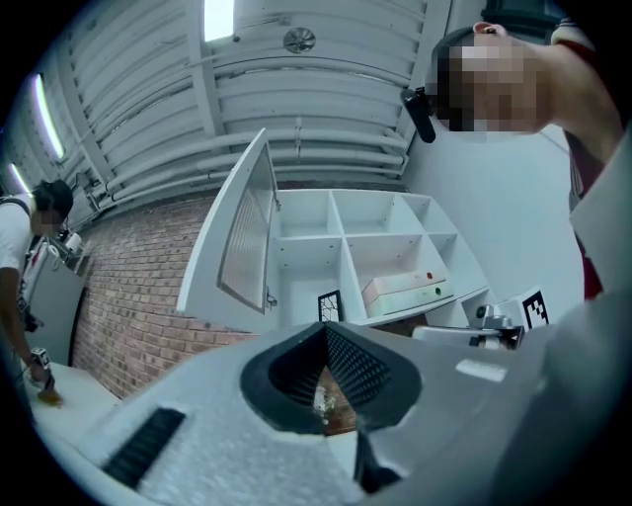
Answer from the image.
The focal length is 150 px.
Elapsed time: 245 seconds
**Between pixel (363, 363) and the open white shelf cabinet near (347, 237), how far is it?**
approx. 520 millimeters

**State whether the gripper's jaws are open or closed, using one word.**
Closed

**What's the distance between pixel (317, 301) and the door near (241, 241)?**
approx. 472 millimeters

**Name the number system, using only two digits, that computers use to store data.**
The binary system

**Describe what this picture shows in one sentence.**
A wide-angle view past a gripper shows a white shelf cabinet with its door ajar, a brick wall, a white ceiling with pipes, and two people with blurred faces.

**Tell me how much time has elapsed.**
The elapsed time is 245 seconds.

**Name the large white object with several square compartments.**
It is a shelf cabinet.

